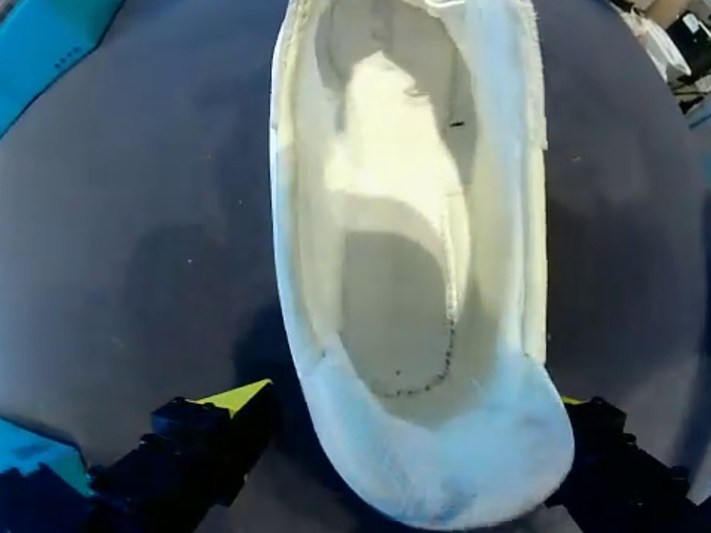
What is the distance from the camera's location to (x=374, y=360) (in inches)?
5.74

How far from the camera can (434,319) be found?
14.5 cm

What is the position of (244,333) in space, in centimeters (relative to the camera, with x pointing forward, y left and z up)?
(15.6, 5.9, -3.5)

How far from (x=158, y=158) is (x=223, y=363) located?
138 mm

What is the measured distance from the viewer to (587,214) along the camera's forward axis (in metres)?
0.157

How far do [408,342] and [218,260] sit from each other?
10.9cm

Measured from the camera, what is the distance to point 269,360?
0.507ft

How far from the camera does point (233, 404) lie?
81 millimetres

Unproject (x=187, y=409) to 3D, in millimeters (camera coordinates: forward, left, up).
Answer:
(70, 46, -38)

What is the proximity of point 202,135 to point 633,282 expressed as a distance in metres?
0.301

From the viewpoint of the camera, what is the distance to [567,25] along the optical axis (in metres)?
0.180

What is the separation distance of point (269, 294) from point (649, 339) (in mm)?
254

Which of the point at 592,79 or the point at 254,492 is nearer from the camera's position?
the point at 254,492

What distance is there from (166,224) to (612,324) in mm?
285

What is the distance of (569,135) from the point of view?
16.4cm

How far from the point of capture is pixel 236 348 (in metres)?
0.156

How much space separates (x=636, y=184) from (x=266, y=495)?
330 millimetres

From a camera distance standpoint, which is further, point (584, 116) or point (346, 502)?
point (584, 116)

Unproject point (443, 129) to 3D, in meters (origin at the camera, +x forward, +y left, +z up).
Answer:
(0.149, -0.044, 0.072)

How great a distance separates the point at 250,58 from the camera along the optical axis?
0.179 meters

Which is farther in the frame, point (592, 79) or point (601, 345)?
point (592, 79)
